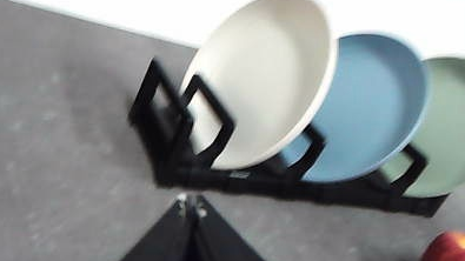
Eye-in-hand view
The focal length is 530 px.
The rack at (165, 127) sits 53 cm from the camera.
